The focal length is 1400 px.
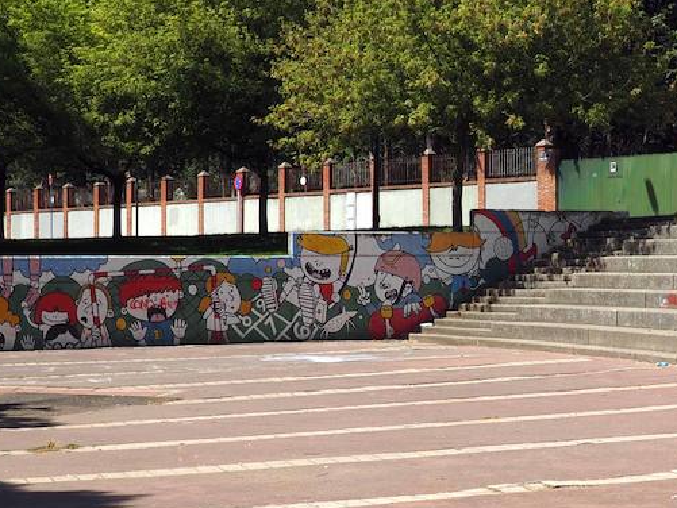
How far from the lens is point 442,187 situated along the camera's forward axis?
3953 centimetres

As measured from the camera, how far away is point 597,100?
97.1 feet

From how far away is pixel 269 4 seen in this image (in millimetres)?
39080

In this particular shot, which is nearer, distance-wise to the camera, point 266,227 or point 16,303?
point 16,303

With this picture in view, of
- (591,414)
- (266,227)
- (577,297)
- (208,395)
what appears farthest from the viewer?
(266,227)

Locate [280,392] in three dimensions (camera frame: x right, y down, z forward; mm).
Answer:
(-679, 1669, 17121)

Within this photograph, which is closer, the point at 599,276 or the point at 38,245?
the point at 599,276

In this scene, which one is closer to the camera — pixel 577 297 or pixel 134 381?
pixel 134 381

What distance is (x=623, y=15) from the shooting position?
29305 mm

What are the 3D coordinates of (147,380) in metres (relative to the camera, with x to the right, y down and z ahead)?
(-2.55, 1.72, 19.61)

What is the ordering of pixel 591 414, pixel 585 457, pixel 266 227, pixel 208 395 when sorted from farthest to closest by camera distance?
pixel 266 227 > pixel 208 395 > pixel 591 414 > pixel 585 457

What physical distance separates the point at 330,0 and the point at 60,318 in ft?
41.2

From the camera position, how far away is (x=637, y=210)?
33399 mm

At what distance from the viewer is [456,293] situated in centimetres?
2875

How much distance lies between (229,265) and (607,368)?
11154 millimetres

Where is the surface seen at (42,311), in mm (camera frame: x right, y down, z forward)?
(-5494, 1083, 27419)

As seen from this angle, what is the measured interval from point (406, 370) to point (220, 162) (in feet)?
72.3

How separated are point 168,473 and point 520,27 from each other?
19.5 m

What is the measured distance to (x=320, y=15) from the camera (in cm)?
3615

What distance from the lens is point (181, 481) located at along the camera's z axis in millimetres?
10298

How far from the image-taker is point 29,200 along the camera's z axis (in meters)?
73.4

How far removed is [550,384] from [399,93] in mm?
14603

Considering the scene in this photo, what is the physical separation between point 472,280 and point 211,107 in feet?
40.4
